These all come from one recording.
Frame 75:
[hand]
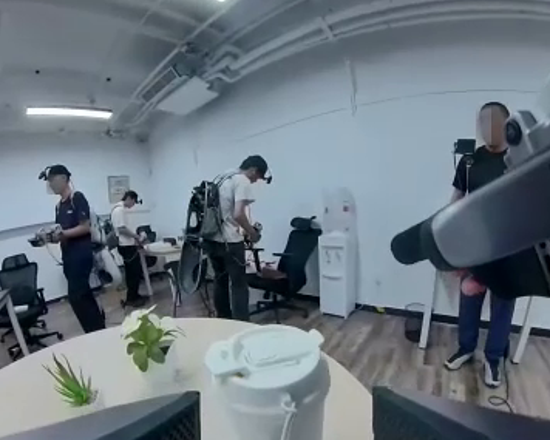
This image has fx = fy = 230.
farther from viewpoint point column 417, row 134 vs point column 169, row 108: Point column 169, row 108.
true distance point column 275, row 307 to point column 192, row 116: 3.40m.
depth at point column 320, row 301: 2.24m.
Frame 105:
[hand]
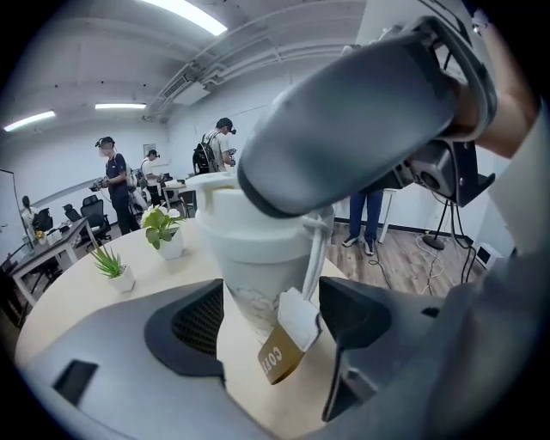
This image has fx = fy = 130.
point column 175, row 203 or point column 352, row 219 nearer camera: Point column 352, row 219.
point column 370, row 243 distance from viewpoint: 1.34m.
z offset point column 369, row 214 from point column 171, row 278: 1.07m.
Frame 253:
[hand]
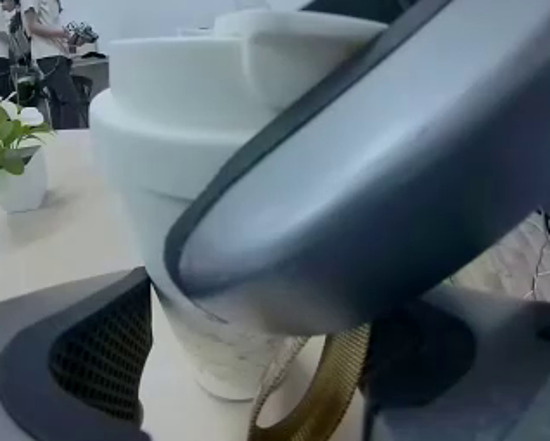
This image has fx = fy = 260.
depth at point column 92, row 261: 0.22m.
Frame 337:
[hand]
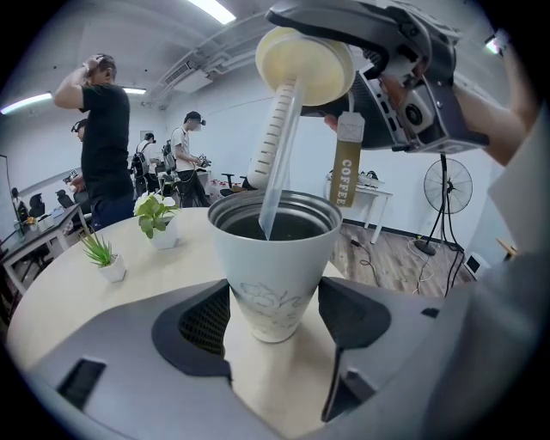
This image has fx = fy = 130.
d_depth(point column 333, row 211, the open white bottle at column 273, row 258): 0.03m.
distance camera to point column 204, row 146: 2.69m.
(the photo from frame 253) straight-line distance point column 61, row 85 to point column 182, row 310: 2.74m.
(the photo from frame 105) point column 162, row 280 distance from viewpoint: 0.22m.
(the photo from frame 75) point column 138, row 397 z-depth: 0.30m.
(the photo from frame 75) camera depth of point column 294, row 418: 0.11m.
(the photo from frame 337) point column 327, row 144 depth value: 1.82m.
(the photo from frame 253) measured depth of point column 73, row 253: 0.23m.
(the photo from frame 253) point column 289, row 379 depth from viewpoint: 0.17m.
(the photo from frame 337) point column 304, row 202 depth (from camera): 0.10m.
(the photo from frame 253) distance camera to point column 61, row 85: 1.67m.
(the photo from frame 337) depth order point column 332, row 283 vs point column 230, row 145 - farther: Point column 230, row 145.
